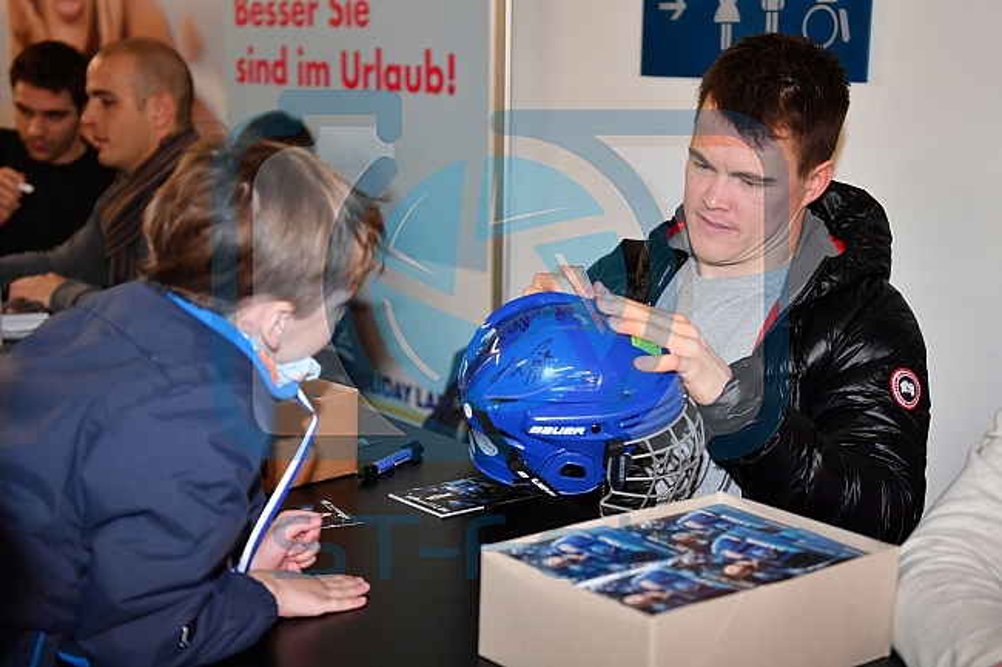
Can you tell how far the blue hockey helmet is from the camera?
1.74 m
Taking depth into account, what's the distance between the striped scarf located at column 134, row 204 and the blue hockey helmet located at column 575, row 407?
1.53 m
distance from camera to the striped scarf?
3.00 m
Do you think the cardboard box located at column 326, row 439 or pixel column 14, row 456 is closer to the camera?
pixel column 14, row 456
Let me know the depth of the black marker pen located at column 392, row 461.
2.17 m
